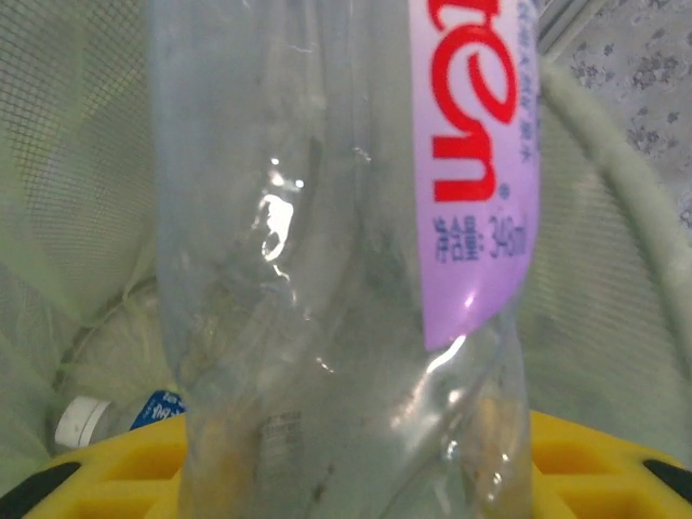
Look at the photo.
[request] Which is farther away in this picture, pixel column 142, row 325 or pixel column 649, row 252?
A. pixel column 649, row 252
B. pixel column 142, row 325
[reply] B
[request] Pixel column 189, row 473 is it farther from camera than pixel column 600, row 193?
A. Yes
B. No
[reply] B
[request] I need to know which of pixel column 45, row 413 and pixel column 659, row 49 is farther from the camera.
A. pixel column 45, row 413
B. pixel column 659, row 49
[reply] B
